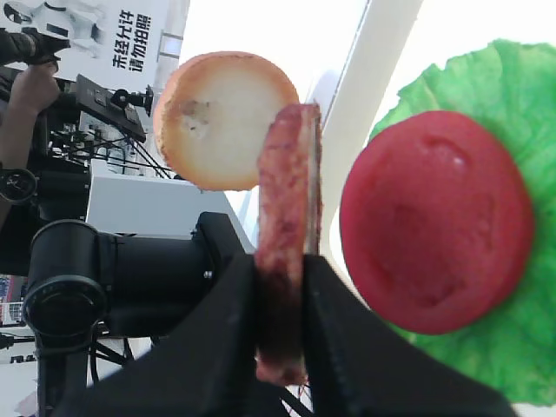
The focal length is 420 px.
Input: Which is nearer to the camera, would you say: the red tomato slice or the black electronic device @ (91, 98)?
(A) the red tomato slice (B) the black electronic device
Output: A
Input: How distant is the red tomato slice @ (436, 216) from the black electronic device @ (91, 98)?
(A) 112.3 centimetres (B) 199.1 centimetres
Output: A
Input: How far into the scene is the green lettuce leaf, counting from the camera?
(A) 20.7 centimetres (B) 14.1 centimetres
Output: B
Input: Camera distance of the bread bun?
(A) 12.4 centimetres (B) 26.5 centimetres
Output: B
